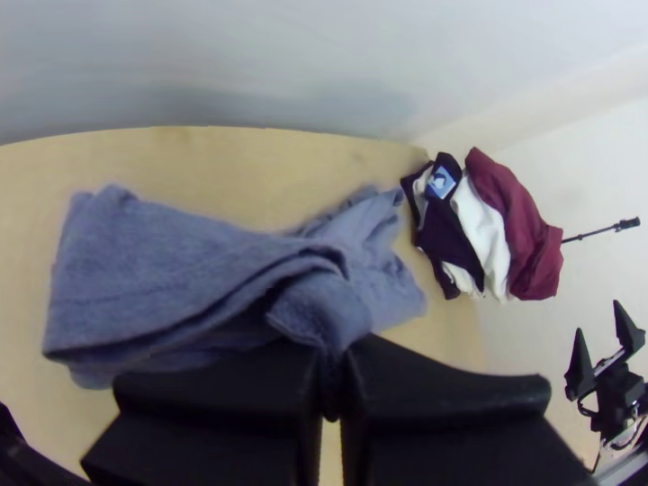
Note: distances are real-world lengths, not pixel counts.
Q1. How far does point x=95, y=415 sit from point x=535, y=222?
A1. about 688 mm

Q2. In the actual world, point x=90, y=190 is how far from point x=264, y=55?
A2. about 310 mm

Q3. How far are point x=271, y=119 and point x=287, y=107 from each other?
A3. about 47 mm

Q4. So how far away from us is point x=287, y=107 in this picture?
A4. about 569 mm

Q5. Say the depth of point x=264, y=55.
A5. about 392 mm

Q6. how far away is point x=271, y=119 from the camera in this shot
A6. about 596 mm

